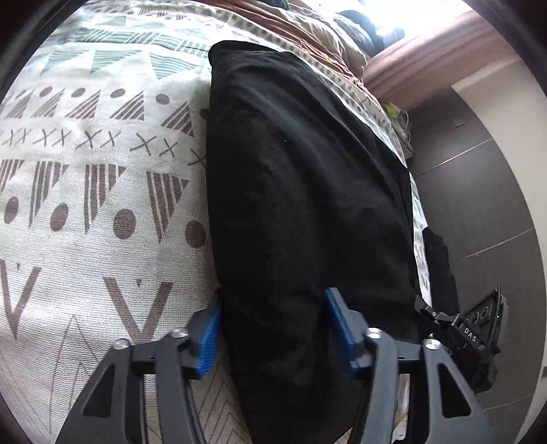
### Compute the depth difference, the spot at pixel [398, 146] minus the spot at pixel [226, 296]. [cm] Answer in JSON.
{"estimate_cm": 57.3}

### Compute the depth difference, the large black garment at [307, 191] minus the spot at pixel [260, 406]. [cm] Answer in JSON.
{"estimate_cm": 4.0}

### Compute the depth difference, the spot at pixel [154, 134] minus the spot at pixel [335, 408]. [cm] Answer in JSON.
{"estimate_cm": 3.4}

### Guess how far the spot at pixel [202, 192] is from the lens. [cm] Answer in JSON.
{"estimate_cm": 13.0}

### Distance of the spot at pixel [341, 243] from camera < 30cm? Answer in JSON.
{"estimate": true}

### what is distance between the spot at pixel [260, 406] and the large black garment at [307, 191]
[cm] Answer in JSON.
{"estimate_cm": 13.1}

